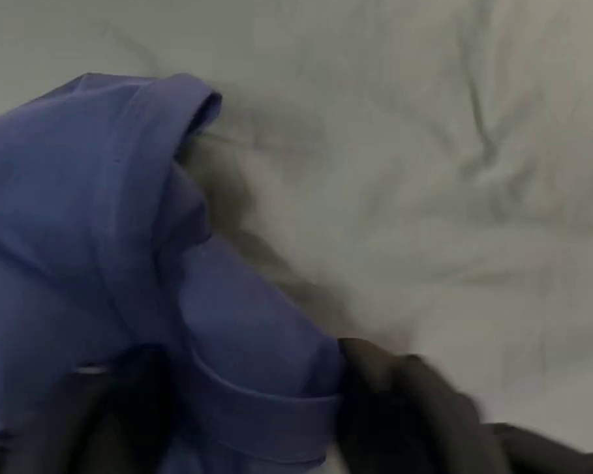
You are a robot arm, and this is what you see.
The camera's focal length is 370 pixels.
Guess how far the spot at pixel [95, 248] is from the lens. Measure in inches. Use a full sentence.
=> Along the camera's viewing axis, the spot at pixel [95, 248] is 4.2 in out.
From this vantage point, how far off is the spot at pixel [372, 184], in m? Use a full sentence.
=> Relative to the camera, the spot at pixel [372, 184] sits at a depth of 0.140 m.
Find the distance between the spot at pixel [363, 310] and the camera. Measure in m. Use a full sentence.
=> The spot at pixel [363, 310] lies at roughly 0.122 m from the camera.
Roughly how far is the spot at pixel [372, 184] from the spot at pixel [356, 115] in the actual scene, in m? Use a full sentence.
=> The straight-line distance between the spot at pixel [372, 184] and the spot at pixel [356, 115] is 0.035 m.
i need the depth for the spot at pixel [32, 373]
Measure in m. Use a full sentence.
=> The depth of the spot at pixel [32, 373] is 0.093 m.
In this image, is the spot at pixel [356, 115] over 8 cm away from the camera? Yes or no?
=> yes
